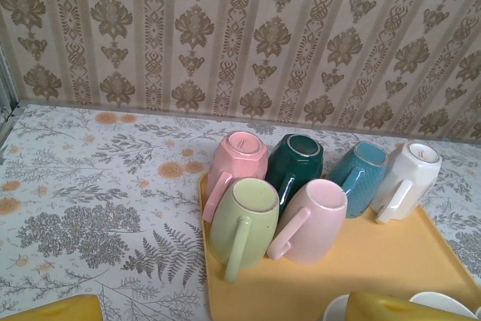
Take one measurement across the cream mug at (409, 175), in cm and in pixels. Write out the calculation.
Actual size ≈ 12.5 cm
Edge pixels: (392, 219), (422, 144)
Size in pixels = √((422 - 392)² + (219 - 144)²) = 81 px
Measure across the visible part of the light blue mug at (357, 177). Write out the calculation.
Actual size ≈ 7.4 cm
Edge pixels: (338, 161), (376, 193)
Size in pixels = √((376 - 338)² + (193 - 161)²) = 50 px
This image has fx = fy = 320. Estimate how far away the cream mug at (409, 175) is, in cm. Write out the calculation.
Distance = focal length · actual size / size in pixels = 320 · 12.5 / 81 = 49.4 cm
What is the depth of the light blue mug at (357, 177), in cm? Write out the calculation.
Distance = focal length · actual size / size in pixels = 320 · 7.4 / 50 = 47.4 cm
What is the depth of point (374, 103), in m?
0.697
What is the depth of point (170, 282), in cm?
40.3
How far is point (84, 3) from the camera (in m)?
0.531
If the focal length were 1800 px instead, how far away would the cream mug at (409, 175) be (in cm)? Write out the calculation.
Distance = focal length · actual size / size in pixels = 1800 · 12.5 / 81 = 277.8 cm
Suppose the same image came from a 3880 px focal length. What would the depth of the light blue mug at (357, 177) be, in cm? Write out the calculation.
Distance = focal length · actual size / size in pixels = 3880 · 7.4 / 50 = 574.2 cm
